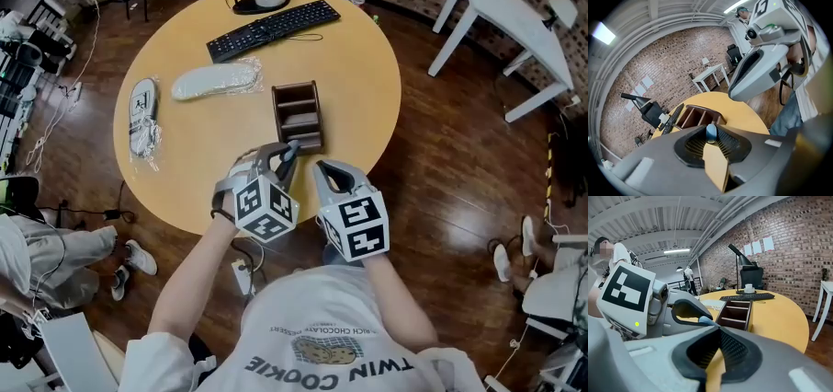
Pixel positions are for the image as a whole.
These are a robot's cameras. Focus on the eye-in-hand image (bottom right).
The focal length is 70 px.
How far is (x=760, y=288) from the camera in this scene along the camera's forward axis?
3.505 ft

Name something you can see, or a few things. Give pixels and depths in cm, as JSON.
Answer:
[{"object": "blue knife", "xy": [704, 320], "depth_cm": 15.9}, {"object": "round table", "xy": [783, 320], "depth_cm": 23.5}, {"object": "wooden box", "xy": [737, 311], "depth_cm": 25.1}]

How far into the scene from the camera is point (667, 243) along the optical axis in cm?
316.3

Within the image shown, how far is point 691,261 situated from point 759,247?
15.854 ft

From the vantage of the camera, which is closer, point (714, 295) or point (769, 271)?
point (714, 295)

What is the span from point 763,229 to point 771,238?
0.318 metres

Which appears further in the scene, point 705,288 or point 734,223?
point 705,288

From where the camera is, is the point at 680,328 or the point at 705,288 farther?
the point at 705,288

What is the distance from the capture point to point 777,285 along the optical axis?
1.203 meters

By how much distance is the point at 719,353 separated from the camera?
0.204 metres

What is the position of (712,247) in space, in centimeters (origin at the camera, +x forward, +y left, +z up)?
(301.7, -3.8, 209.1)

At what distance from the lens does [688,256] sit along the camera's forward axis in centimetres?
508.5

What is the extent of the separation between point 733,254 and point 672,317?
246.4cm

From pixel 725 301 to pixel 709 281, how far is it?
3.712 metres

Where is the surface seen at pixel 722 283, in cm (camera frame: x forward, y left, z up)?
(291.4, -45.9, 41.3)

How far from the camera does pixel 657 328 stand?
10.1 centimetres

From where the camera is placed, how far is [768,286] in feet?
4.582

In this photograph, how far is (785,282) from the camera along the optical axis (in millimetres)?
1022
